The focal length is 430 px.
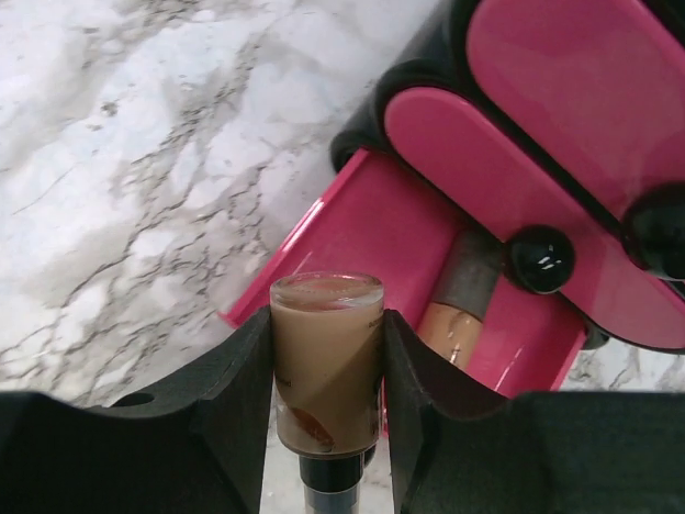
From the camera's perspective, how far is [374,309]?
12.6cm

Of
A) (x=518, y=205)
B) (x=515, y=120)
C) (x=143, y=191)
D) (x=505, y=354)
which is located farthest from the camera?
(x=505, y=354)

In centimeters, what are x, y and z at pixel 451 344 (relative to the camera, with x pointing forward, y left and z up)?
(22.5, -5.8, -4.6)

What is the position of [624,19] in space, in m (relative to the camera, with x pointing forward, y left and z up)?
(0.102, -0.068, 0.057)

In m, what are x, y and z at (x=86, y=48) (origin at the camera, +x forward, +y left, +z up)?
(0.226, 0.134, 0.108)

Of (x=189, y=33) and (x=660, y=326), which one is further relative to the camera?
(x=189, y=33)

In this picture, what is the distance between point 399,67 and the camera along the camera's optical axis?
0.543 ft

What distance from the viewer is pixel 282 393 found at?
13.1 centimetres

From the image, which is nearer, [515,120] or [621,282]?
[515,120]

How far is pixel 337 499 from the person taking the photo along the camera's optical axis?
0.13 meters

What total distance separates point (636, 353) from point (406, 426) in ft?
1.11

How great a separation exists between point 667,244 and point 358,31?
23.3 cm

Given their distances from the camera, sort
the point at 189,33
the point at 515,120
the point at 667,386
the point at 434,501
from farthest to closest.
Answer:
the point at 667,386, the point at 189,33, the point at 515,120, the point at 434,501

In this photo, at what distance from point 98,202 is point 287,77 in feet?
0.42

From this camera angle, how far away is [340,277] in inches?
5.43

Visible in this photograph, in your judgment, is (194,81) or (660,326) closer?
(660,326)

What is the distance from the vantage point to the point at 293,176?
0.25m

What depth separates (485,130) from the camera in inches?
6.18

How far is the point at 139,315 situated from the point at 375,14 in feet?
0.79

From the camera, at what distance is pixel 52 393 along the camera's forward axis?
0.644 feet

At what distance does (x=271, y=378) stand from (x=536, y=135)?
4.65 inches

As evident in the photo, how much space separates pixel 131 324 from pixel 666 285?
24.1cm

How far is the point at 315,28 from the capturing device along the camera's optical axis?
10.80 inches
